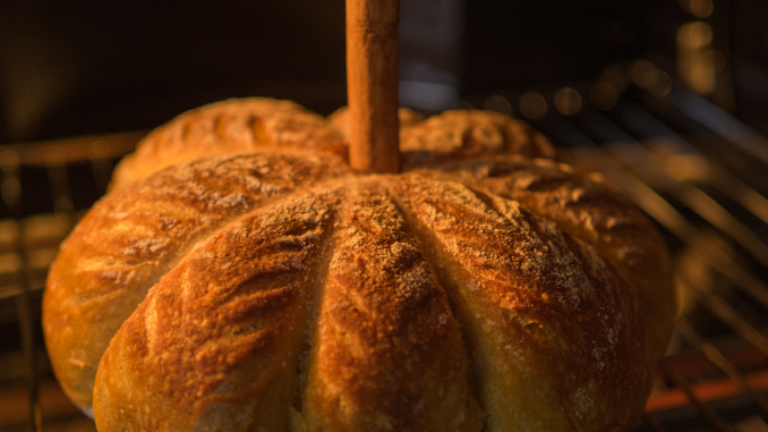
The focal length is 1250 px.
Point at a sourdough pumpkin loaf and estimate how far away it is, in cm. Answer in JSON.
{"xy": [361, 319], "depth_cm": 39.6}
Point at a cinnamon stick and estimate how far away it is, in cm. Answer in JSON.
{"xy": [372, 77], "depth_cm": 45.4}
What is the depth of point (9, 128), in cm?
61.2
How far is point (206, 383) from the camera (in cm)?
39.1
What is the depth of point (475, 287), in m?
0.41
